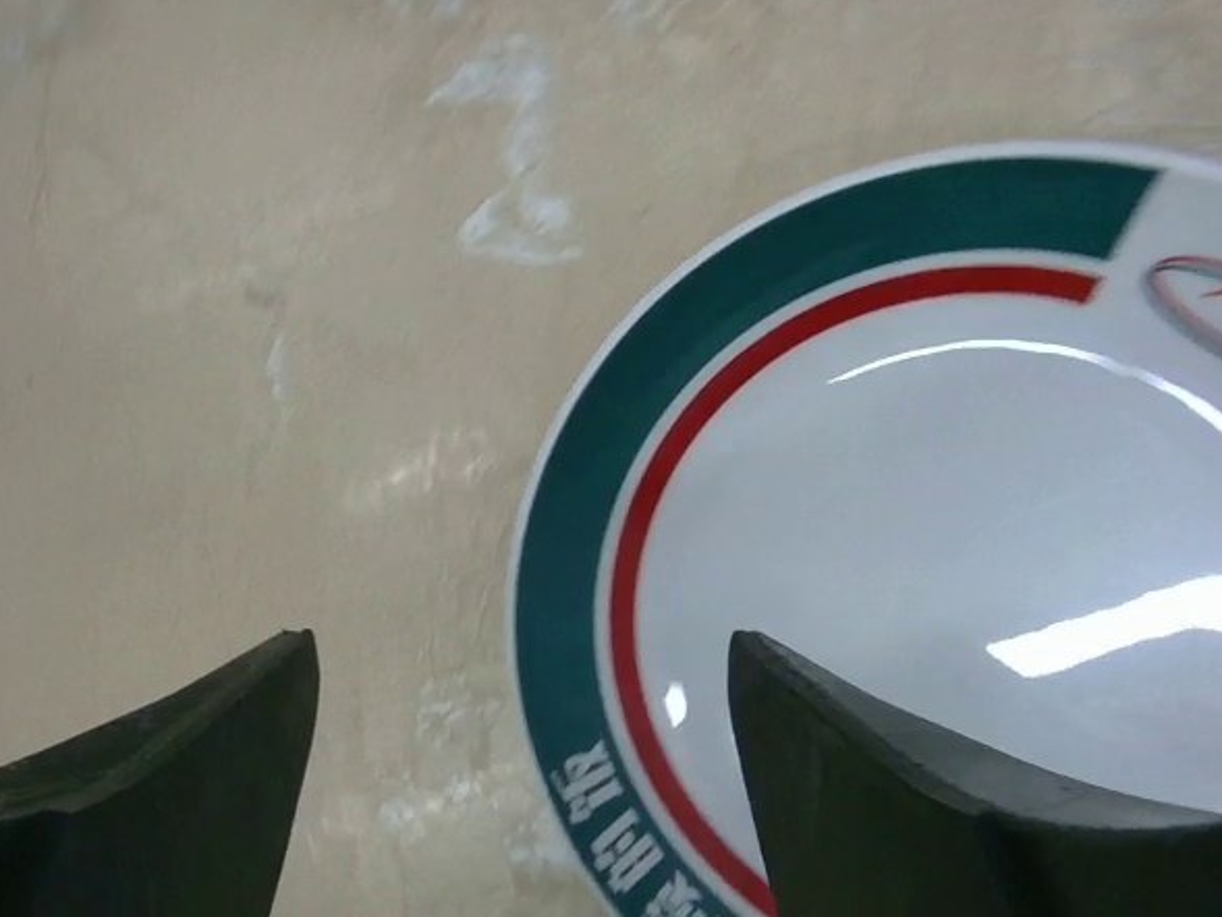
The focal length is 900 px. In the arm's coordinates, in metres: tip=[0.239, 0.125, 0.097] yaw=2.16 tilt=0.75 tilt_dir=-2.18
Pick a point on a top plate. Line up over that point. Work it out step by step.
Top plate: pixel (965, 440)
Going straight down, the gripper lands at: (608, 572)
Offset right in the image ≈ 0.077 m
Offset up in the image ≈ 0.031 m
Image right, in the arm's axes = (cos(yaw), sin(yaw)) = (cos(2.16), sin(2.16)) = (-0.556, 0.831)
Image up, in the arm's axes = (-sin(yaw), cos(yaw)) = (-0.831, -0.556)
Move = offset right × image right + offset up × image up = 0.077 × (-0.556, 0.831) + 0.031 × (-0.831, -0.556) = (-0.069, 0.047) m
New position = tip + move = (0.239, 0.125) + (-0.069, 0.047) = (0.170, 0.172) m
Distance to move = √((-0.069)² + 0.047²) = 0.083 m
Lined up to begin with (within 0.02 m)? 0.083 ≥ 0.02, so no
